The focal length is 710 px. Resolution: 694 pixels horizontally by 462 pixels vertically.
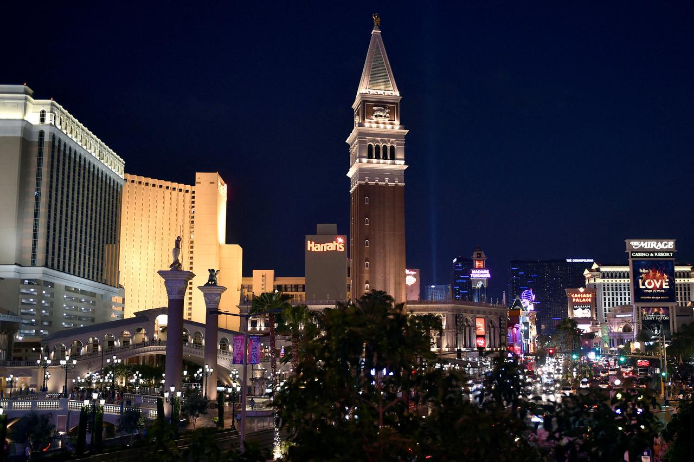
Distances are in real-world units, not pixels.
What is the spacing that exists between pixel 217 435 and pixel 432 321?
35.1 metres

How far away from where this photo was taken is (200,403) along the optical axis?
54.6 meters

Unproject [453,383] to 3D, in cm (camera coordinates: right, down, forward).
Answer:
(250, 359, 1670)

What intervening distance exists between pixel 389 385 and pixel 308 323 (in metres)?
61.1

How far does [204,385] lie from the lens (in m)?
76.6

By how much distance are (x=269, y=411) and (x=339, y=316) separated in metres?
50.9

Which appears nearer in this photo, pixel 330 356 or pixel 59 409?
pixel 330 356

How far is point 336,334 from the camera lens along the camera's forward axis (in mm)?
14609

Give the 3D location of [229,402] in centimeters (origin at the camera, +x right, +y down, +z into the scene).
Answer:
(-1248, 1828, 7562)

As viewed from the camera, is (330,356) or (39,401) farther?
(39,401)

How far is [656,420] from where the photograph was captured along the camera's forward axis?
17.7m

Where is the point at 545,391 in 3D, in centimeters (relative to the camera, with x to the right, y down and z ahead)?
(555, 451, 1992)

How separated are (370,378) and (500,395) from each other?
3.95m

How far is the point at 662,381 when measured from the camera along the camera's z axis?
74.7 metres

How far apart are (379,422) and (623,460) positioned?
20.4ft

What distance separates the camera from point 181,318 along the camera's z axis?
5659 cm

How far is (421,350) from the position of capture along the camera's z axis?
1550 cm

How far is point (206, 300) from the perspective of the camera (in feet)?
219

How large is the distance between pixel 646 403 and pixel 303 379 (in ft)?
25.4

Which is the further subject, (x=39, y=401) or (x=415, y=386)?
(x=39, y=401)

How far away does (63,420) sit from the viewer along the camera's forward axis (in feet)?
187
